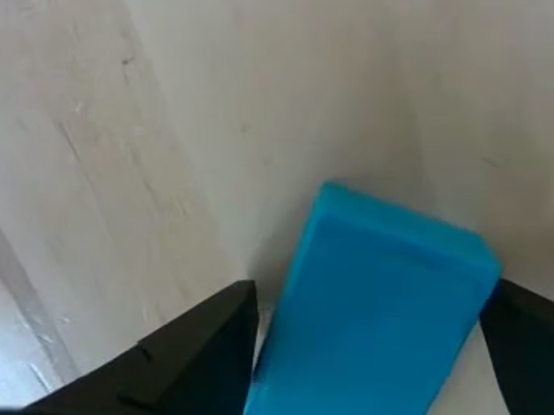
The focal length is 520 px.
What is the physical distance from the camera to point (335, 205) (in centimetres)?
8.4

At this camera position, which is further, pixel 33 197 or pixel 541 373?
pixel 33 197

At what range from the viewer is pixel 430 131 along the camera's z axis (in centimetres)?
8.7

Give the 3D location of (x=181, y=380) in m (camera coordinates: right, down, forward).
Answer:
(-0.012, 0.022, 0.066)

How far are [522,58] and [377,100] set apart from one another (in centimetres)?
2.4

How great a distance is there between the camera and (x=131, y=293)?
10.6 centimetres

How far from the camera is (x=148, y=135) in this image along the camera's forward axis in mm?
93

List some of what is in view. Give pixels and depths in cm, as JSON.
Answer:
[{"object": "teal block", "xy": [363, 338], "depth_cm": 8.8}]

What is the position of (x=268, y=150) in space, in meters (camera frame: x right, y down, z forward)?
(-0.001, -0.010, 0.091)

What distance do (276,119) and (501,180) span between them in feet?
0.133

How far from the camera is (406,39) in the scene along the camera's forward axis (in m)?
0.081

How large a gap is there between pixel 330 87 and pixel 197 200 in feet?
0.104

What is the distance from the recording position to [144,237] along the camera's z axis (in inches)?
3.96

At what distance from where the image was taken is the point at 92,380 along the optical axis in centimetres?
6.7

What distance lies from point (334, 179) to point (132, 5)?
0.043 meters

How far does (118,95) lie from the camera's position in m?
0.091
